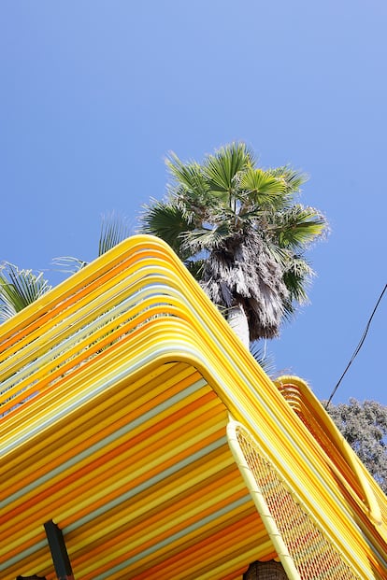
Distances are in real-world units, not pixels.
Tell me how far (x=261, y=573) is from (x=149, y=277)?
1.76 m

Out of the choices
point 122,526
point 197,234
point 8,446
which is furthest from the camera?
point 197,234

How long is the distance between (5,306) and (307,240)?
5.80 m

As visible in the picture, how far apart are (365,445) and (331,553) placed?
57.4 ft

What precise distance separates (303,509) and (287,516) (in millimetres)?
259

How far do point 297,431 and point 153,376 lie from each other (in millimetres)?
1259

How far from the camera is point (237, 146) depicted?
37.4ft

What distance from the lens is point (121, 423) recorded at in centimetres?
288

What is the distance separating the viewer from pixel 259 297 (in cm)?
1057

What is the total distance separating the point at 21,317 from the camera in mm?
3342

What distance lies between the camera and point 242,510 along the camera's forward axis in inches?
137

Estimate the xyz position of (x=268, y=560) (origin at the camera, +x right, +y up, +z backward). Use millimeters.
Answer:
(396, -1428, -3748)

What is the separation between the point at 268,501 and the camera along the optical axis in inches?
103

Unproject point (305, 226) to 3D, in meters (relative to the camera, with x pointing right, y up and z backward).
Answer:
(1.86, 1.06, -11.84)

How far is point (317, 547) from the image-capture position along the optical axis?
114 inches

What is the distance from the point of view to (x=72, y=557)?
3.55 metres

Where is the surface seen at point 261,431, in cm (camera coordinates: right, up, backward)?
(29, -60, -300)

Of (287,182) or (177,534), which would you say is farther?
(287,182)

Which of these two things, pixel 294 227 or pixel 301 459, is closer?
pixel 301 459

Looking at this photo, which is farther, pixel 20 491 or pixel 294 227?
pixel 294 227

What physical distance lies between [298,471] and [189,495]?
52cm

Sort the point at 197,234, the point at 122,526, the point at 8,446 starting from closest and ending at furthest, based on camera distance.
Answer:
the point at 8,446, the point at 122,526, the point at 197,234

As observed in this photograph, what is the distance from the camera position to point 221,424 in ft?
9.57
